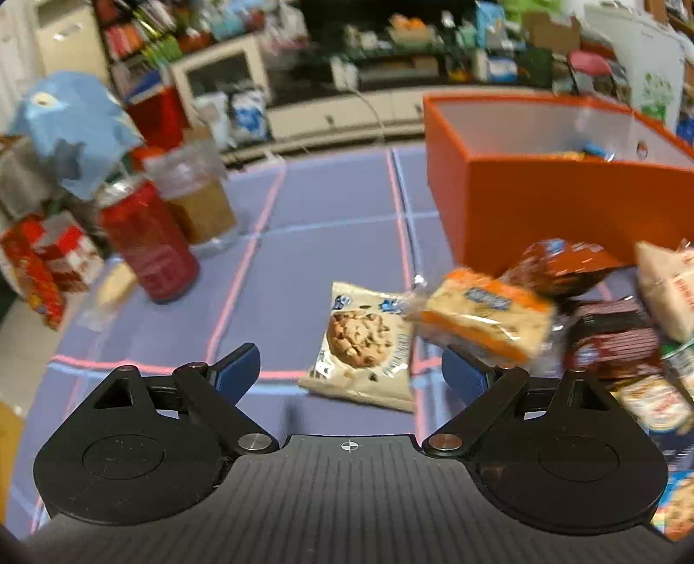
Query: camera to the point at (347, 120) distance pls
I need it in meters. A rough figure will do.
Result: Roughly 1.36 meters
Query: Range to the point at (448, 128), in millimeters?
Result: Roughly 205 millimeters
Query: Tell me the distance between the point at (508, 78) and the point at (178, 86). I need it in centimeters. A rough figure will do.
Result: Roughly 164 centimeters
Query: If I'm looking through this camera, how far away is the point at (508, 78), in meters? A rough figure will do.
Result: Roughly 1.18 meters
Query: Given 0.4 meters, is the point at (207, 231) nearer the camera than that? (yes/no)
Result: Yes
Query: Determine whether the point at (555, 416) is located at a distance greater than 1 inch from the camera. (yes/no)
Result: Yes
